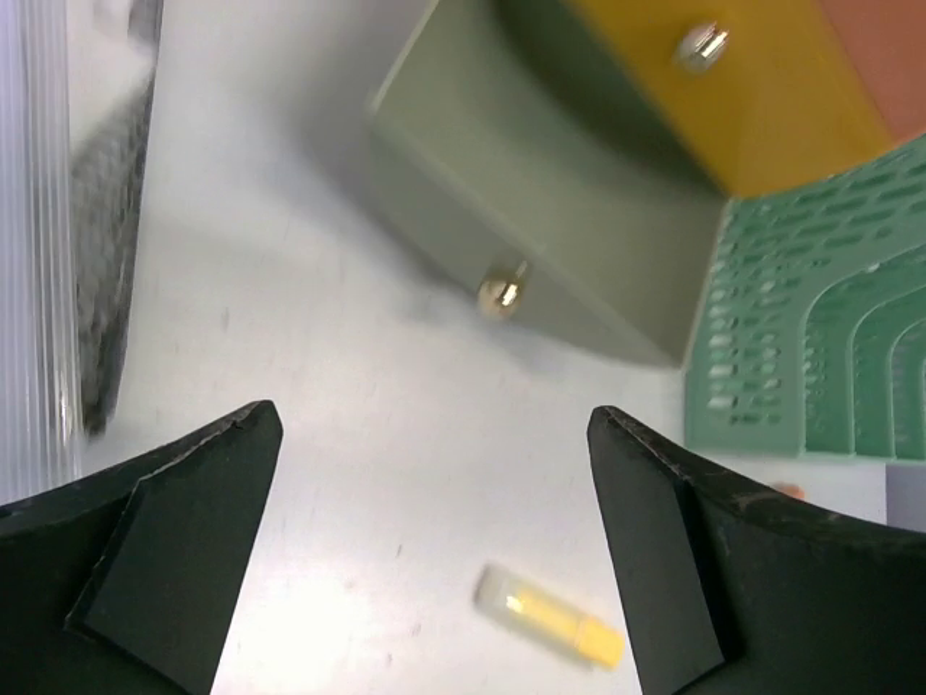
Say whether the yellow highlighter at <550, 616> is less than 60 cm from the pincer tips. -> Yes.
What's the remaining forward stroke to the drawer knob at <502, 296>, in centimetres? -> 11.9
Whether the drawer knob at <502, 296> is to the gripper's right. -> Yes.
